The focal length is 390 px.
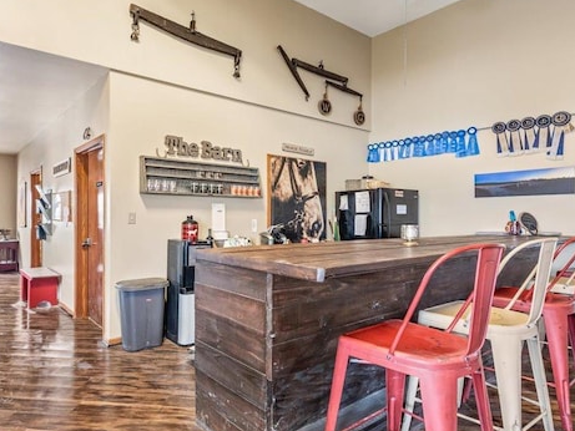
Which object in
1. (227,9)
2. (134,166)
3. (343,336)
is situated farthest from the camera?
(227,9)

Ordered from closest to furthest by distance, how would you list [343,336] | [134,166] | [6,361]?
[343,336] < [6,361] < [134,166]

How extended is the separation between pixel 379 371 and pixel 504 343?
2.44 ft

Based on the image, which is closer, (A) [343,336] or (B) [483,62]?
(A) [343,336]

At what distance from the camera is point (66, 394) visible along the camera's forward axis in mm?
2443

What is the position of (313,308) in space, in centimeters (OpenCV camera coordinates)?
(11, 42, 179)

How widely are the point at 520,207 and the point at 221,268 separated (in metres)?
3.97

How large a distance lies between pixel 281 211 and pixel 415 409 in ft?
9.46

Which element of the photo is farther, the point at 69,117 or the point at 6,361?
the point at 69,117

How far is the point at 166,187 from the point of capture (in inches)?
146

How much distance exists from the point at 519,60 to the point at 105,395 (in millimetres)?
5217

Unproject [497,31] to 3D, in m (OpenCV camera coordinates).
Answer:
(2.41, -2.13, 4.78)

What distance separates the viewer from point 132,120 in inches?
140

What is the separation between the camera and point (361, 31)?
5.82 metres

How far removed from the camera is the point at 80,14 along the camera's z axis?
3233 millimetres

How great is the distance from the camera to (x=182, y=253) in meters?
3.55

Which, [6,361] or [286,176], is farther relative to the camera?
[286,176]

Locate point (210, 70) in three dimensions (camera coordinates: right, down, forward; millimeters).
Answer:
(-821, -1523, 4082)

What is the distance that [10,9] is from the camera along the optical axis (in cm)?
291

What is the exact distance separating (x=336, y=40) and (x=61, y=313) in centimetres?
501

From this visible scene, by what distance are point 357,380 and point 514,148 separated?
3.69 metres

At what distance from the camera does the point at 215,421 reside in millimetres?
1988

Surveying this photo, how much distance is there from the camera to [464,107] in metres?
5.03
